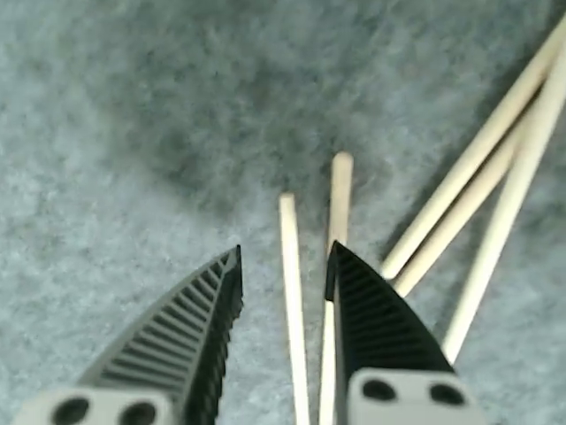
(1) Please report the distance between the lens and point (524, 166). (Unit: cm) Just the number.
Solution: 11.8
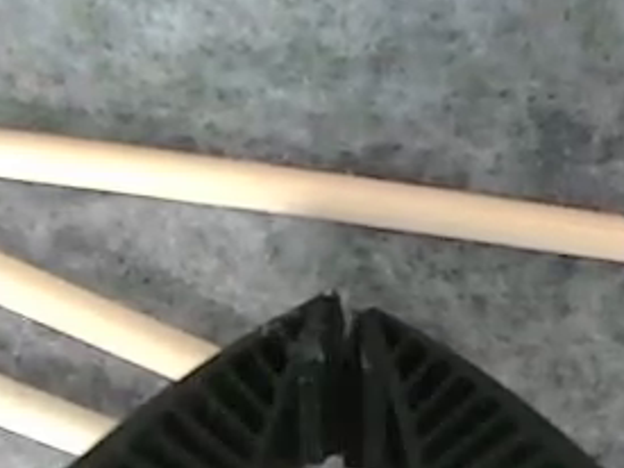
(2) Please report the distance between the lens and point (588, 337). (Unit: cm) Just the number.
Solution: 12.8
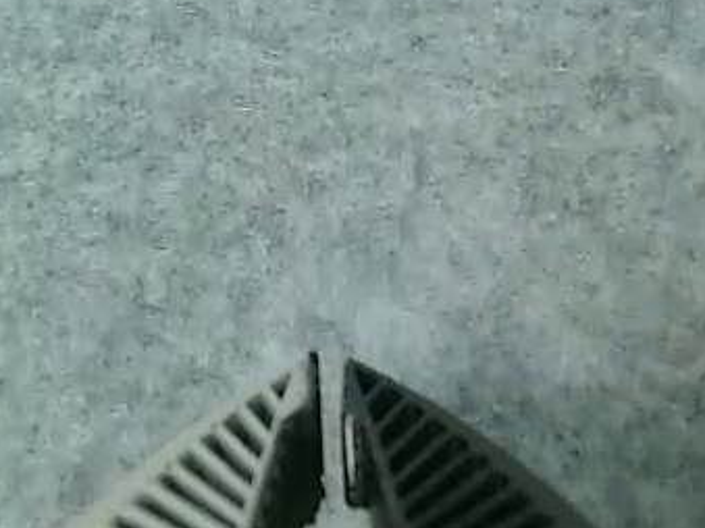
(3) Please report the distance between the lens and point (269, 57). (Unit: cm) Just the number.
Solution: 22.4
